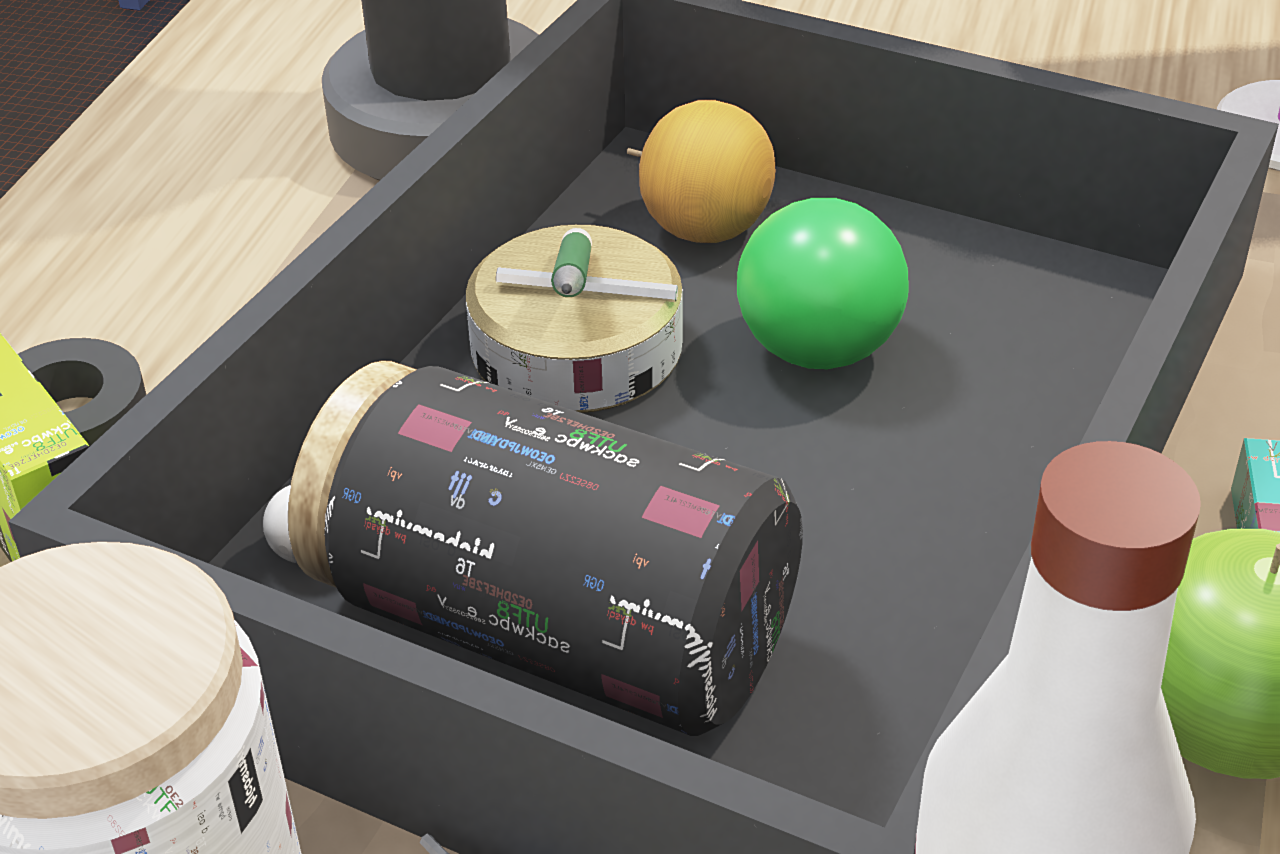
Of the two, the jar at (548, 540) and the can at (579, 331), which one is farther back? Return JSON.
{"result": "can"}

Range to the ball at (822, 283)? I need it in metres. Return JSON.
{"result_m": 0.704}

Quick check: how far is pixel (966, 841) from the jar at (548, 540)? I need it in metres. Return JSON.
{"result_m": 0.200}

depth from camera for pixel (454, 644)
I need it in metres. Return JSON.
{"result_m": 0.619}

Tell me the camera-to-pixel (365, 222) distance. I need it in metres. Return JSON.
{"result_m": 0.707}

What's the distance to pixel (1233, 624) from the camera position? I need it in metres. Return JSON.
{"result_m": 0.557}

